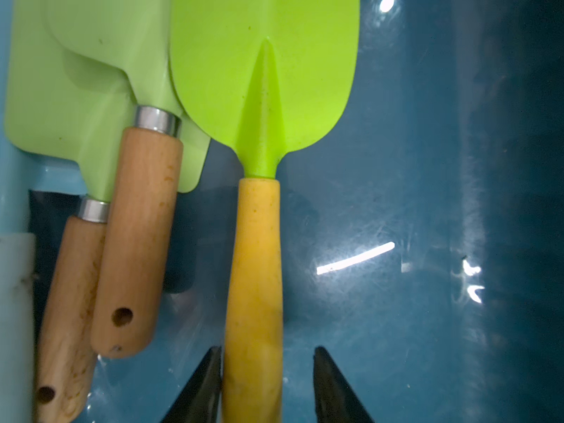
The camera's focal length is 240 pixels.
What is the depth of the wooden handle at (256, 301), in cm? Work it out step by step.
True span: about 1.9 cm
Opposite edges: (227, 300), (282, 302)
Apparent span = sqrt((282 - 227)^2 + (302 - 300)^2) = 55 px
Distance = focal length * true span / apparent span = 240 * 1.9 / 55 = 8.3 cm
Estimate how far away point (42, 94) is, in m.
0.08
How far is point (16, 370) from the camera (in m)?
0.08
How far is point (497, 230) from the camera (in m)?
0.11
